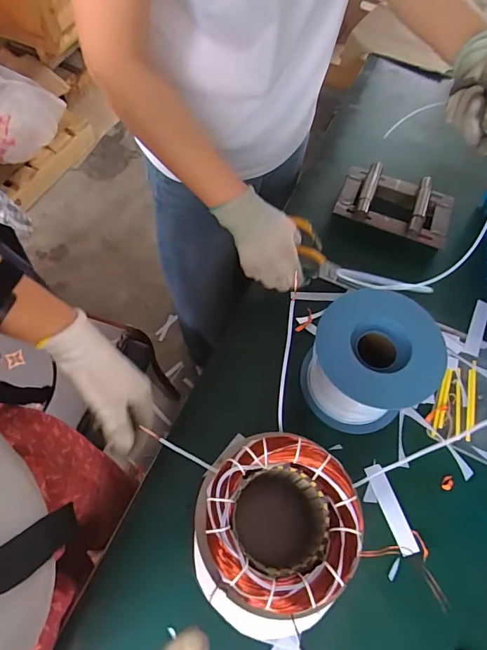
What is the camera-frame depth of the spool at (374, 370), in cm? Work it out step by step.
Edges: (303, 361), (447, 361)
True size across the line of sight ≈ 19.2 cm
Size in pixels = 447 - 303 = 144 px
Focal length ≈ 400 px
Distance = focal length · true size / size in pixels = 400 · 19.2 / 144 = 53.3 cm
